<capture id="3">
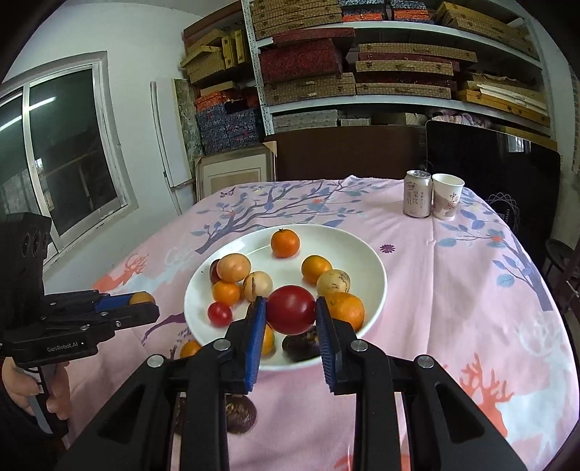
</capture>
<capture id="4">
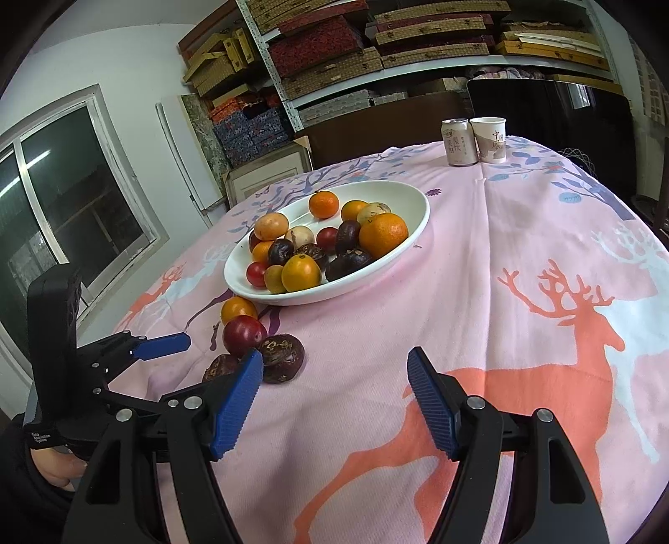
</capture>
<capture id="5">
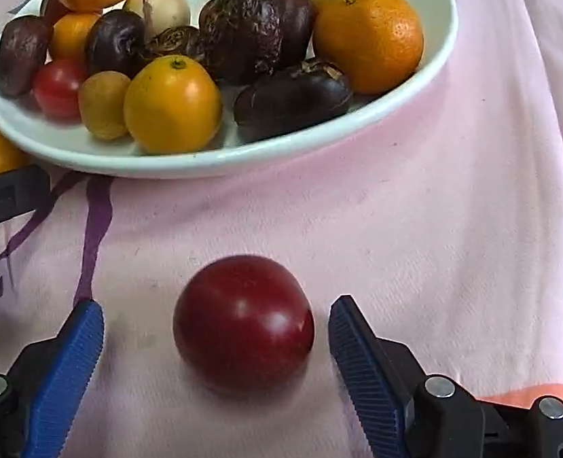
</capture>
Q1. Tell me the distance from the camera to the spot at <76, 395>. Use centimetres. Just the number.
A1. 8.8

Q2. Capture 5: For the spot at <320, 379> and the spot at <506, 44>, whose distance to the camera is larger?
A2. spot at <506, 44>

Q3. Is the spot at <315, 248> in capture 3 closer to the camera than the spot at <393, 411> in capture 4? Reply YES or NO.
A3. NO.

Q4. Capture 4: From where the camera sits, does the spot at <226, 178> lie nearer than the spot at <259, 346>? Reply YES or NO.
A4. NO.

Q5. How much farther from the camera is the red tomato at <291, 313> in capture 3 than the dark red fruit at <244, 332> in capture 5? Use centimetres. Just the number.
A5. 2.3

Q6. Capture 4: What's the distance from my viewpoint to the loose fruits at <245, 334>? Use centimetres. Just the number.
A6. 19.6

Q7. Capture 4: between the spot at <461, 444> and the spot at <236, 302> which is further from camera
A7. spot at <236, 302>

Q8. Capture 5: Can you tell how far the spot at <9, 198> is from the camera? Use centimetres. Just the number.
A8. 12.8

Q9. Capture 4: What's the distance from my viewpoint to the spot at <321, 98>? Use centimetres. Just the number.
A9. 114.3

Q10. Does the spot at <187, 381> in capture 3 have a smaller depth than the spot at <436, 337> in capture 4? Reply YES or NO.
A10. YES.

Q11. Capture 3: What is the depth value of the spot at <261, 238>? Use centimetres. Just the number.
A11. 37.5

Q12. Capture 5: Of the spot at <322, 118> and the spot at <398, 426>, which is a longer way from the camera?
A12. spot at <322, 118>

